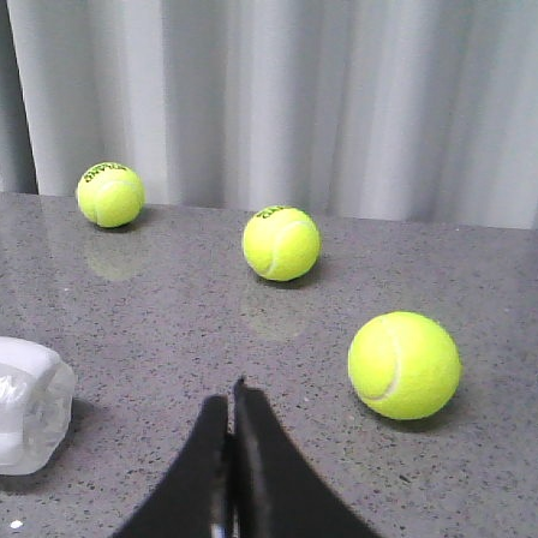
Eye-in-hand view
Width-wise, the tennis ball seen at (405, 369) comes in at 65 mm.
